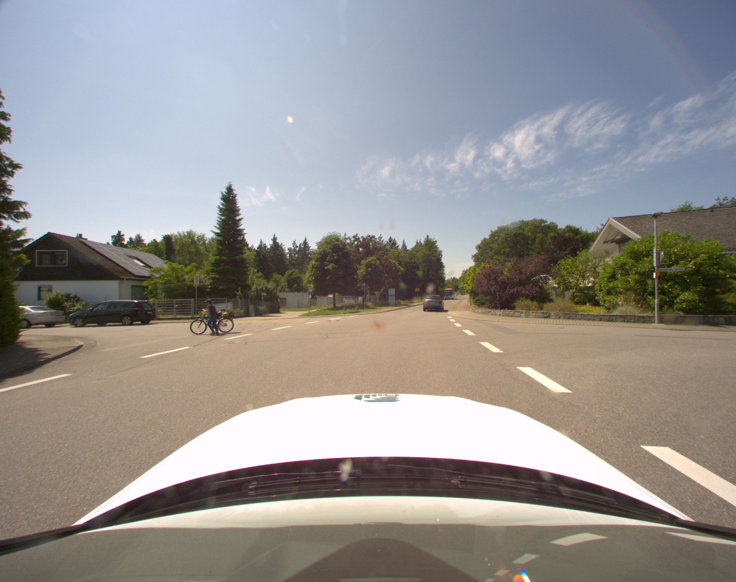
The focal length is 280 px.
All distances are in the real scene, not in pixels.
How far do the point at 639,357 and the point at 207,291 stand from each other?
31.2 meters

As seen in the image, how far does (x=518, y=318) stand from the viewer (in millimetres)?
16703

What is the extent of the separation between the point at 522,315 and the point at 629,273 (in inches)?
245

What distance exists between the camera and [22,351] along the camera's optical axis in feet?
27.1

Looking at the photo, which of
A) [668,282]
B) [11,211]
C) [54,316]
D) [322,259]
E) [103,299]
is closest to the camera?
[11,211]

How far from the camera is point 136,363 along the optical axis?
22.0ft

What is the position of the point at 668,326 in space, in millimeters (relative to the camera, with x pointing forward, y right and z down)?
(12093, 12975, 1604)

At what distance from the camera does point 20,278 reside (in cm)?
921

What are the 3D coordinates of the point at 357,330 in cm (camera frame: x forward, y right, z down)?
(1169, -67, 173)

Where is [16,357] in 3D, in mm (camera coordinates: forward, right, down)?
(7429, -9626, 1799)

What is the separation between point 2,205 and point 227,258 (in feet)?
64.8

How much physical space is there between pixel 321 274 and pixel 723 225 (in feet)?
107

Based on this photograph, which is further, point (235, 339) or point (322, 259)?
point (322, 259)

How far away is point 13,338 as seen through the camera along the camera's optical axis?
818 cm

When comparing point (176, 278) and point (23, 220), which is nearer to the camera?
point (23, 220)

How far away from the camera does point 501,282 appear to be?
21462 millimetres

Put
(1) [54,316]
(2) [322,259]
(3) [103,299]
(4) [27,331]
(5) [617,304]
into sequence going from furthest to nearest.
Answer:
(2) [322,259] → (3) [103,299] → (1) [54,316] → (5) [617,304] → (4) [27,331]

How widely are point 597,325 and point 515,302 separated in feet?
23.0

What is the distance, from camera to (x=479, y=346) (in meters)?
7.75

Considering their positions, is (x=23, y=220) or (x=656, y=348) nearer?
(x=656, y=348)

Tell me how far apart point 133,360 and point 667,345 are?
14.3m

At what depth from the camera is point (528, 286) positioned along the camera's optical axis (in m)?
19.4

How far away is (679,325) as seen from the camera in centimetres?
1207
